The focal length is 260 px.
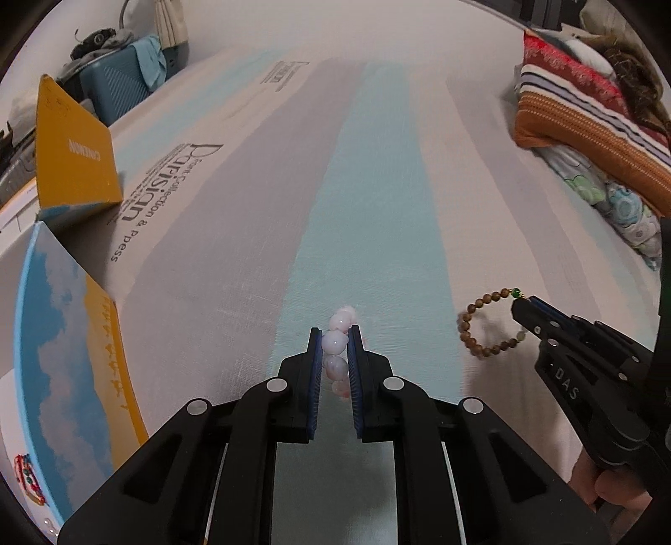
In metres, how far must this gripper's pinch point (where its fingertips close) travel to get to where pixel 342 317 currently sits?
0.015

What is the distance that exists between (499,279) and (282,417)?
0.264 m

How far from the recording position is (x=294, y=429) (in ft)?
0.201

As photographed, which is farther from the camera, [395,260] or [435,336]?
[395,260]

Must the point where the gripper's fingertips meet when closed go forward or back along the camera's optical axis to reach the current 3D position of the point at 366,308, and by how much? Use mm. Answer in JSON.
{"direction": "forward", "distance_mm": 75}

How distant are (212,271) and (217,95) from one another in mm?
586

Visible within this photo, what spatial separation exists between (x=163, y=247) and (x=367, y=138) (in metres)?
0.351

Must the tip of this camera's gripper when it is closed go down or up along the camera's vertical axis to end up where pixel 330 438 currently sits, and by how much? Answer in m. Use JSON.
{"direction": "down", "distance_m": 0.074}

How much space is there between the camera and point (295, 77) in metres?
0.575

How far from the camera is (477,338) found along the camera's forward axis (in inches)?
7.69

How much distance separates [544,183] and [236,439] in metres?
0.700

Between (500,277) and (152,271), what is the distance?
360 millimetres

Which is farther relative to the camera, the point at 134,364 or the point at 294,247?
the point at 294,247

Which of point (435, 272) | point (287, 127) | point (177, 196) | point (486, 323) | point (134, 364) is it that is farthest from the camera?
point (287, 127)

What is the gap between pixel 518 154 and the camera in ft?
1.613

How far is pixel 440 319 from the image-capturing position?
0.673 ft

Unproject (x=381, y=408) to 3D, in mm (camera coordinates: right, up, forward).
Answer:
(14, -39, 68)

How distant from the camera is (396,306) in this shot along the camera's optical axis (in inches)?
8.27

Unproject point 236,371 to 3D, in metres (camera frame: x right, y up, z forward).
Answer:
(-0.070, -0.069, 0.167)

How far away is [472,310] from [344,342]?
153 millimetres

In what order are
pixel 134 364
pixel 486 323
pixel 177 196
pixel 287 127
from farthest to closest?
pixel 287 127
pixel 177 196
pixel 486 323
pixel 134 364

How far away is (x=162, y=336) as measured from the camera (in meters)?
0.173

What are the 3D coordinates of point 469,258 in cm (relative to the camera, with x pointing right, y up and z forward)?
(14.7, 1.9, 25.3)

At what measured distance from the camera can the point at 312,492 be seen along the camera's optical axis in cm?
12.4

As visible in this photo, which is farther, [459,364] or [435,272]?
[435,272]

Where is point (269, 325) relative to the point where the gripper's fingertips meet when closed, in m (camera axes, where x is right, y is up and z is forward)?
(-0.049, -0.003, 0.059)

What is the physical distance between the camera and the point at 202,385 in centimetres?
15.8
